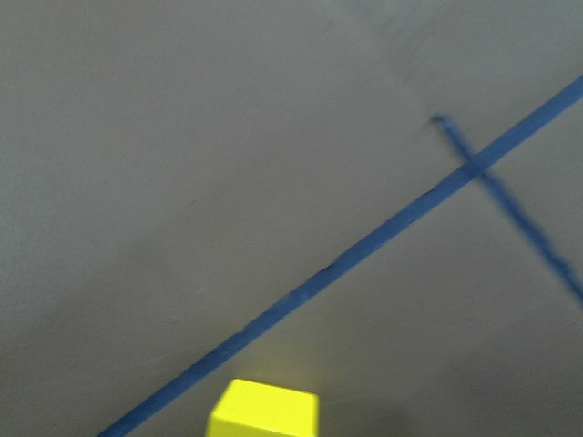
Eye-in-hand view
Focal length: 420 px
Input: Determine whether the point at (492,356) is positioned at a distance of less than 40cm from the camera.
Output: yes
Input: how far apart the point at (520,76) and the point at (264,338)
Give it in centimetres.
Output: Estimated: 20.5cm.
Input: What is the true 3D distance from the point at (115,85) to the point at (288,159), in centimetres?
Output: I'd say 11.4cm.
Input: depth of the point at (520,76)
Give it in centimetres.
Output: The point at (520,76) sits about 23.4cm away.
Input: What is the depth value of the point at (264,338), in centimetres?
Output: It's about 24.2cm away.
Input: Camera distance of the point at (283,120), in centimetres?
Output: Depth: 24.5cm.
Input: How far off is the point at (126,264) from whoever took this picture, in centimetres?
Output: Roughly 25.0cm.
